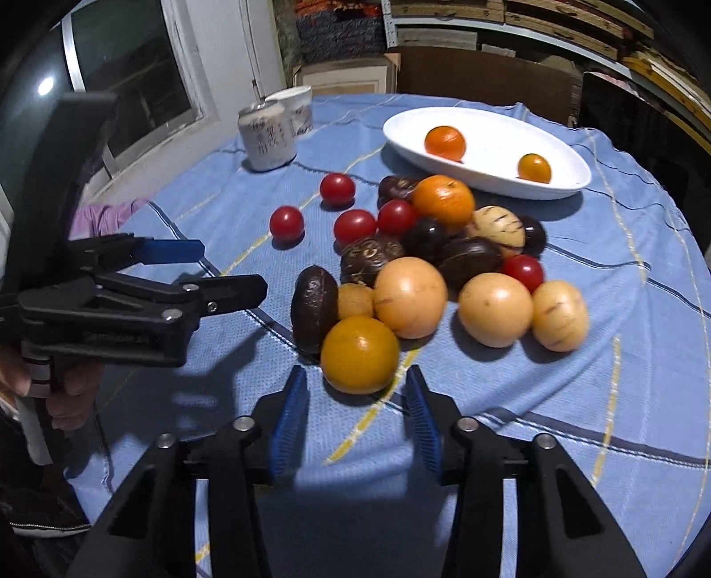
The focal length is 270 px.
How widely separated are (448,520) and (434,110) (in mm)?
452

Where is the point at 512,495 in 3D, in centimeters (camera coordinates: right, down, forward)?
(7.4, 9.2, 9.1)

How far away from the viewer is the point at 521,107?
39.6 centimetres

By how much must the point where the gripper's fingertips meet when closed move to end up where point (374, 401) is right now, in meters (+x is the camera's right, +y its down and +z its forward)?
(0.008, 0.013, 0.003)

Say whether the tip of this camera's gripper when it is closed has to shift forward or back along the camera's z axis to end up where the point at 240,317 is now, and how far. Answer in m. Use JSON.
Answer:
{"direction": "forward", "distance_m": 0.046}

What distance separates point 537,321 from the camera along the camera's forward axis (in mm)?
120

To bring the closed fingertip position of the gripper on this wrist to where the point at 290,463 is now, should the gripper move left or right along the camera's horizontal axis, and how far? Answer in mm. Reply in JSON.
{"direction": "left", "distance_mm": 34}

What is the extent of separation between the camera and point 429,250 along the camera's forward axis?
6.49 inches

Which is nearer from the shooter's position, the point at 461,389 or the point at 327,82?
the point at 461,389

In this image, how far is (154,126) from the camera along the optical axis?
0.82m

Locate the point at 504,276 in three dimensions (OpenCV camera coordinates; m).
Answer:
(0.076, -0.014, 0.127)

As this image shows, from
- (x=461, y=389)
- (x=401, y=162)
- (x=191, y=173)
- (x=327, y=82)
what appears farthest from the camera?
(x=327, y=82)

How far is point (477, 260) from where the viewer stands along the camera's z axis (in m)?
0.14

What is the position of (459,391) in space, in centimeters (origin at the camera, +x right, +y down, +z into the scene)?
(5.3, 4.5, 12.9)

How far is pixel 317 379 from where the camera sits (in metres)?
0.14

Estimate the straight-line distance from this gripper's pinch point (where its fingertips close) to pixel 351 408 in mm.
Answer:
17

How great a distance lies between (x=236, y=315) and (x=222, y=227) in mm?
123

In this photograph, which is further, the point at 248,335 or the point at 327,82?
the point at 327,82

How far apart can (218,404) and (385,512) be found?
108 millimetres

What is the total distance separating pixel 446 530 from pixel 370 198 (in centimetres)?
25.0

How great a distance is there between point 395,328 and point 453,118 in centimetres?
36.6

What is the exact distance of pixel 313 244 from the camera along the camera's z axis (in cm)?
21.0

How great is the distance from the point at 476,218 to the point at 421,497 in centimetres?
16.5

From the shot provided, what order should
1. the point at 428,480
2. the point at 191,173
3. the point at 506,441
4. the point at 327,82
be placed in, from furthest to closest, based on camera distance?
the point at 327,82, the point at 191,173, the point at 428,480, the point at 506,441

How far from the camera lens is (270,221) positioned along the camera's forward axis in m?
0.20

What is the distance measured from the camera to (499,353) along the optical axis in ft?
0.45
